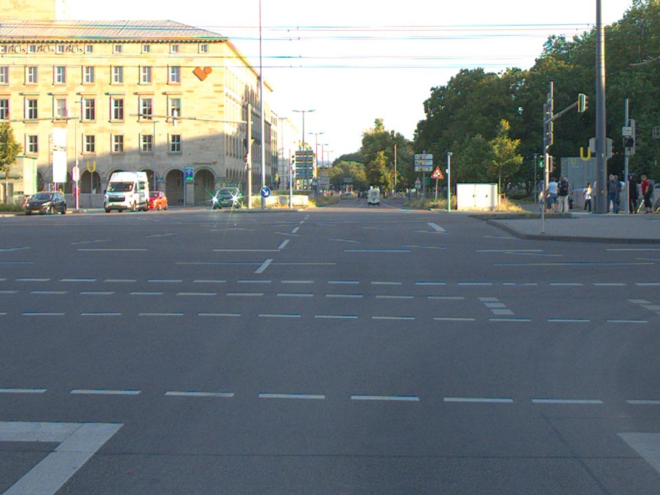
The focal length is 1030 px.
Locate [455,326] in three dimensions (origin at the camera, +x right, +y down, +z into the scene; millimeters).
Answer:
(1410, 844, 11535)

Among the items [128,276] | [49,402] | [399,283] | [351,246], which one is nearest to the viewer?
[49,402]

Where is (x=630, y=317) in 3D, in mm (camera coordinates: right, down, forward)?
(3638, 814, 12388)

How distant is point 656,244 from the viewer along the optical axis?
76.6 feet

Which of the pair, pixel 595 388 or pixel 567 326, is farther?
pixel 567 326

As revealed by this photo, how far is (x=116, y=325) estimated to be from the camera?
11521 mm

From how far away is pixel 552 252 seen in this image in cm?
2180

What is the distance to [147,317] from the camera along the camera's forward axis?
12.1 meters

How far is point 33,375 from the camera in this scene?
845cm

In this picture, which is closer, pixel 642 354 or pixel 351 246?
pixel 642 354

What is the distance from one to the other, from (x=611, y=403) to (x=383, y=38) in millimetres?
32323

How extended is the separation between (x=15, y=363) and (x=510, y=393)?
4231mm

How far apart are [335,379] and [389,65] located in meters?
31.4

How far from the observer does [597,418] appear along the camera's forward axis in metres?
7.08

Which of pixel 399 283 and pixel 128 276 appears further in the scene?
pixel 128 276

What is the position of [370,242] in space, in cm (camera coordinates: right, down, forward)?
(102, -13, 2551)

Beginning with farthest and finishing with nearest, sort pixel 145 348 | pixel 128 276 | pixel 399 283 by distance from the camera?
pixel 128 276 → pixel 399 283 → pixel 145 348

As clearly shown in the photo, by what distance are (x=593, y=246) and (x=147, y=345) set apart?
601 inches

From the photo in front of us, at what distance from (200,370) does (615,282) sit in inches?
363

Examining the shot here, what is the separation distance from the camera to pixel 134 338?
34.7 ft

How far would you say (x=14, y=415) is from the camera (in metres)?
7.11

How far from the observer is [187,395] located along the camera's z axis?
7.81 meters

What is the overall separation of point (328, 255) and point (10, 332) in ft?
36.6
